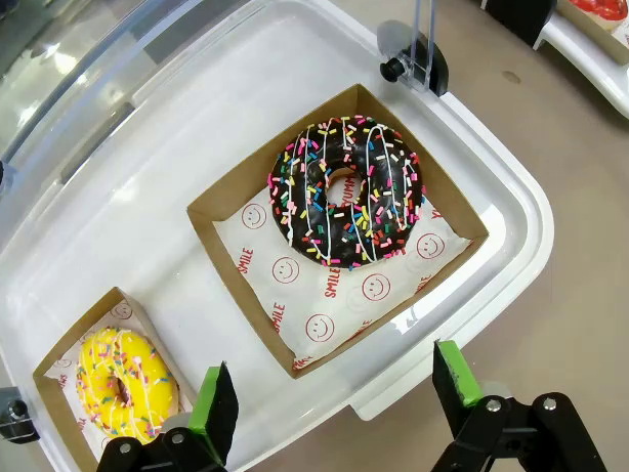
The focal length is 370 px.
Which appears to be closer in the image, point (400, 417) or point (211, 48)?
point (400, 417)

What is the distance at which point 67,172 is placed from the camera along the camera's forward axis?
0.937ft

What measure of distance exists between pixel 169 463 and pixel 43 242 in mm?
308

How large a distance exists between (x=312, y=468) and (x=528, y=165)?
0.870 ft

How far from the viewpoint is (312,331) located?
0.235 m

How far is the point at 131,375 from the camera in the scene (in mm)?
216

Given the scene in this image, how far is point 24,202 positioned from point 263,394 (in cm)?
29.7

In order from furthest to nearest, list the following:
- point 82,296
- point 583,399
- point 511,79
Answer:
point 82,296 → point 511,79 → point 583,399

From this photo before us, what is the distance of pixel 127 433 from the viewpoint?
0.701 feet

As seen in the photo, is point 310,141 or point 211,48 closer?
point 310,141

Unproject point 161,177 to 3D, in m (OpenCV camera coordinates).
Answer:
(-0.121, -0.046, 0.275)

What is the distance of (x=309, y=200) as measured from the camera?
211 millimetres

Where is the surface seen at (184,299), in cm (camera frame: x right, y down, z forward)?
(-9.4, 4.6, 25.4)

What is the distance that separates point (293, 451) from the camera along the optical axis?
22.8 cm

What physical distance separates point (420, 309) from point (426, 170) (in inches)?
3.44

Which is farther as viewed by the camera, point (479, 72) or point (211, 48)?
point (211, 48)

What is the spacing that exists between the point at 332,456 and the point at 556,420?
0.187 metres

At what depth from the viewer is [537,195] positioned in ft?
0.672

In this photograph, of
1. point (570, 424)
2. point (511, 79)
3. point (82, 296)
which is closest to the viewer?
point (570, 424)

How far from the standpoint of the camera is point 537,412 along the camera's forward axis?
0.268ft

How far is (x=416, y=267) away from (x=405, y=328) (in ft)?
0.129

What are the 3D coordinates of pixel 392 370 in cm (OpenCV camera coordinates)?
(4.6, 7.9, 20.5)

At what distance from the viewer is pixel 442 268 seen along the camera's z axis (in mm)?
215
